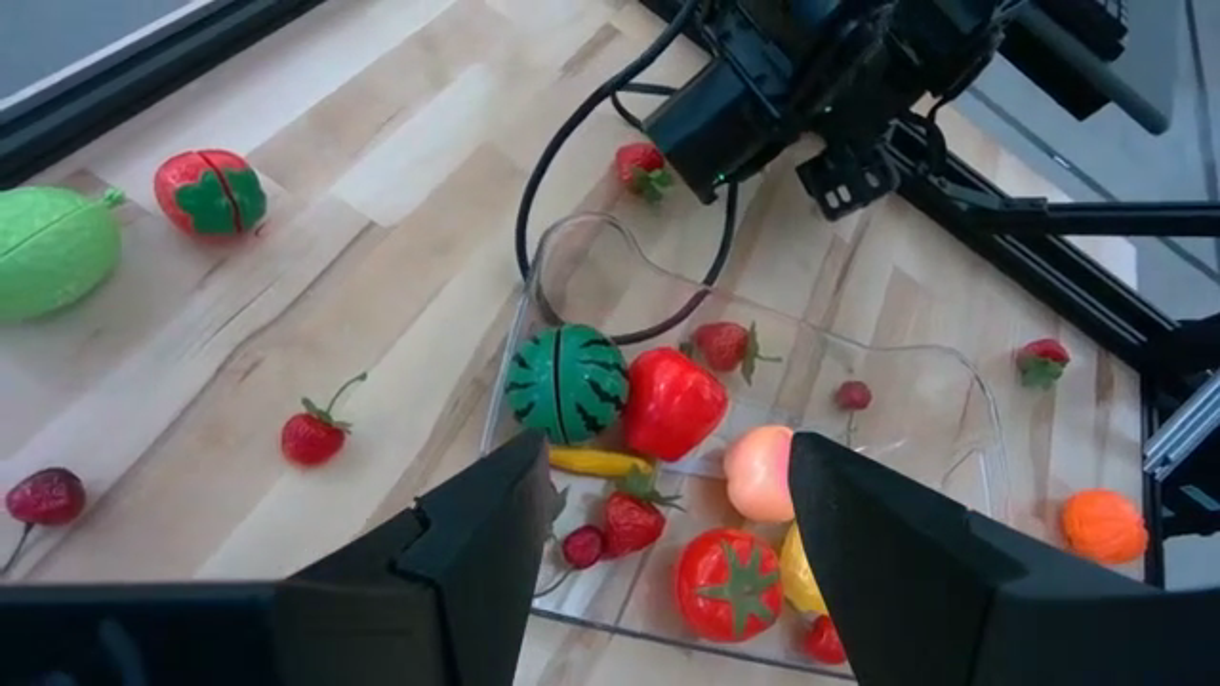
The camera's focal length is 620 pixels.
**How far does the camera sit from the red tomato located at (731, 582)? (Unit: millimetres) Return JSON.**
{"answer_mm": 288}

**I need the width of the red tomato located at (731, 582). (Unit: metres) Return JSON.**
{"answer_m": 0.049}

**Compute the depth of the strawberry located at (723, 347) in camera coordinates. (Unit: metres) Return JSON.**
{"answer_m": 0.384}

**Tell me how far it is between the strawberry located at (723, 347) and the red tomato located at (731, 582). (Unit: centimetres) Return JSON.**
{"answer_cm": 14.6}

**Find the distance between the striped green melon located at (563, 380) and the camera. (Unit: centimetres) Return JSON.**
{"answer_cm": 28.8}

